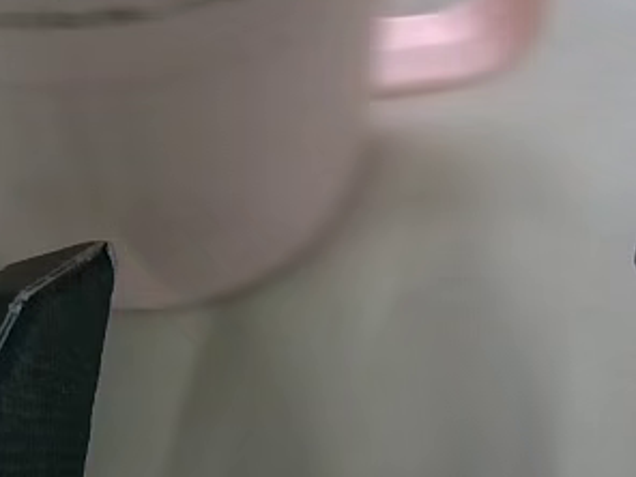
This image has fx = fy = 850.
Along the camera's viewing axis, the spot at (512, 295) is 132 mm out.
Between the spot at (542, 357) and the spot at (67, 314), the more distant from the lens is the spot at (542, 357).
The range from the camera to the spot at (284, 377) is 124 mm.
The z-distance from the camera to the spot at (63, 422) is 81 mm.
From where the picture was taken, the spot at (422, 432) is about 120 mm away.
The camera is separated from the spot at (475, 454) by 119 mm.
